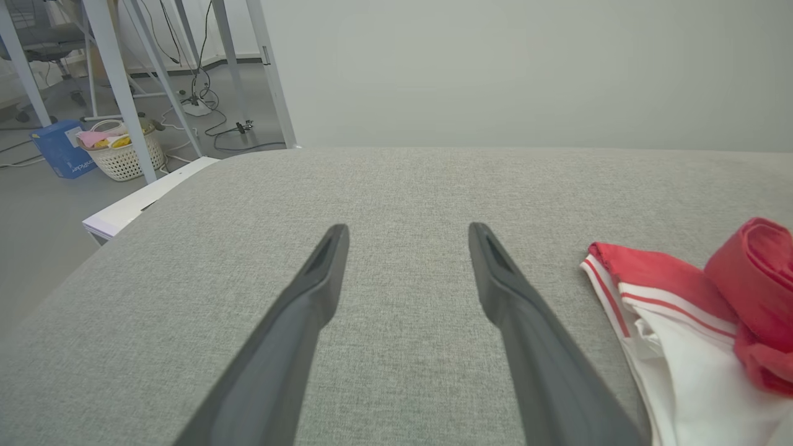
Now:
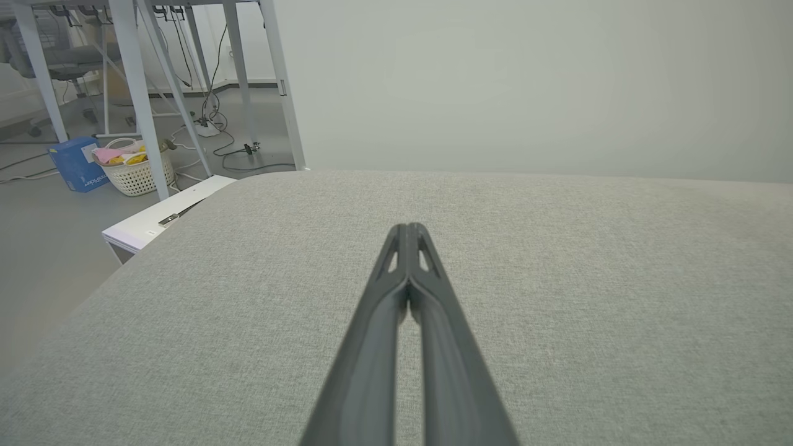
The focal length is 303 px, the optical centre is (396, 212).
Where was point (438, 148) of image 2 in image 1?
[442, 120]
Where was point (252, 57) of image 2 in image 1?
[238, 30]
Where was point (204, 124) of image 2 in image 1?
[195, 102]
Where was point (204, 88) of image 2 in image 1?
[194, 65]
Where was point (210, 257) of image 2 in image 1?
[171, 258]
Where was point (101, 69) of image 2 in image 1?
[84, 48]
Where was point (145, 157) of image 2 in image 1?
[130, 140]
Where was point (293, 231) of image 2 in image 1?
[271, 223]
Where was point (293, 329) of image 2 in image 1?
hidden
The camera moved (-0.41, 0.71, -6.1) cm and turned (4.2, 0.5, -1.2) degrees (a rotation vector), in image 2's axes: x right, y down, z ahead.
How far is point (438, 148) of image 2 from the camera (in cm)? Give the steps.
Same point in image 1: (442, 120)
Lens distortion: small
Corrected for the turn = (442, 120) rotated by (-4.2, -0.5, 1.2) degrees = (440, 145)
Parallax in y = 145 - 148 = -3 px, too small to triangulate
Depth by eye ≈ 69.5 cm
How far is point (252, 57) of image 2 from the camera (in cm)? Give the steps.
Same point in image 1: (238, 30)
Lens distortion: small
Corrected for the turn = (238, 30) rotated by (-4.2, -0.5, 1.2) degrees = (245, 55)
Parallax in x = 245 - 252 = -7 px, too small to triangulate
Depth by eye ≈ 246.0 cm
